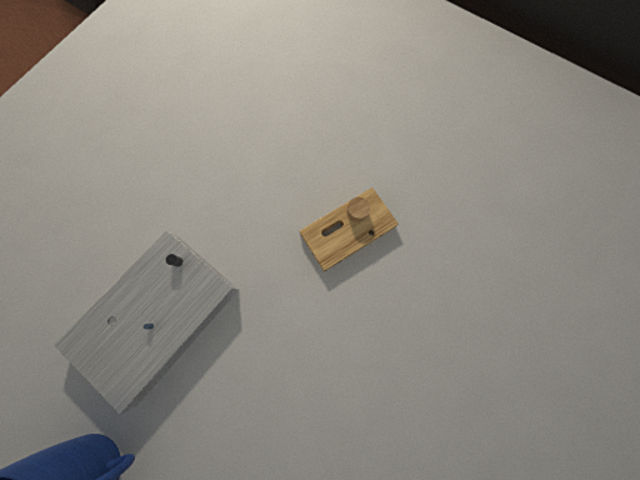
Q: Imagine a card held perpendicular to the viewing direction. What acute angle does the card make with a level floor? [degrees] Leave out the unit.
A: 14
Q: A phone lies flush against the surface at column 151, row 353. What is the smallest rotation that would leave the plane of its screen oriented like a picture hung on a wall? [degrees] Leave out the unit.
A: 90
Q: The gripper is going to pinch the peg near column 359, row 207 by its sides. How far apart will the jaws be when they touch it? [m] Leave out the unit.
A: 0.031
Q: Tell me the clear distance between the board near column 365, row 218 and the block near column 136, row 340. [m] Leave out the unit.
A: 0.115
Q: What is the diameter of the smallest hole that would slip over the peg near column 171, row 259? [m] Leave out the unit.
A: 0.014
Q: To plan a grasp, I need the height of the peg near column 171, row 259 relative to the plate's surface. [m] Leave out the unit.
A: 0.018
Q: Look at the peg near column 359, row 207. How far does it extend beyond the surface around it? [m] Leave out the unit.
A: 0.020
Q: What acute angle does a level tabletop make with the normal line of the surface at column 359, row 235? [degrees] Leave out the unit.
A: 90
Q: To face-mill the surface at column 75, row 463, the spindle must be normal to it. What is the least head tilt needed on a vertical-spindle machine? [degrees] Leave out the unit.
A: 87
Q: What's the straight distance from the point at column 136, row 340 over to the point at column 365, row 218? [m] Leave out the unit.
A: 0.336
